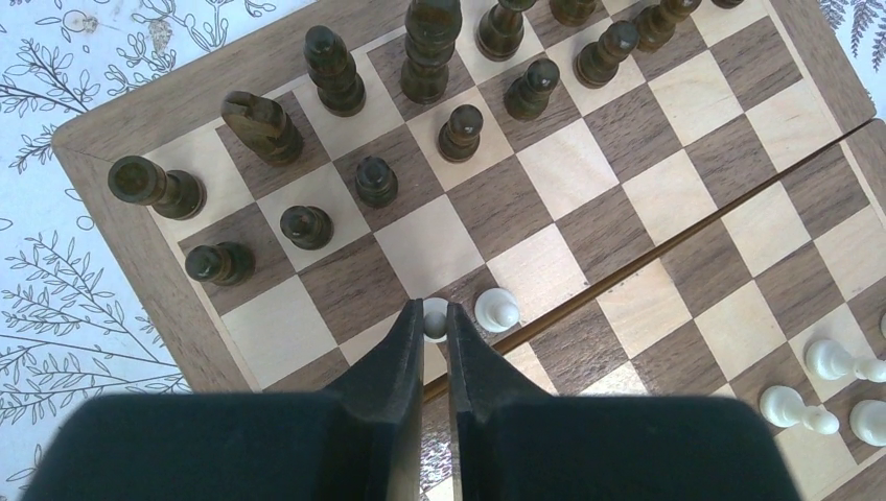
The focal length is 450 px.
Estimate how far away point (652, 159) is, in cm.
17.5
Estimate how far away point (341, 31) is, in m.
0.165
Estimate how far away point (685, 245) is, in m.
0.175
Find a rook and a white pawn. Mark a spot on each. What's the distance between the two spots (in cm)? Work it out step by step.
Rook: at (170, 190), depth: about 14.1 cm
White pawn: at (773, 402), depth: about 17.3 cm
Difference in the image plane: about 22.9 cm
Depth difference = 17.3 - 14.1 = 3.2 cm
Total distance = sqrt(difference in the image plane^2 + depth difference^2) = sqrt(22.9^2 + 3.2^2) = 23.1 cm
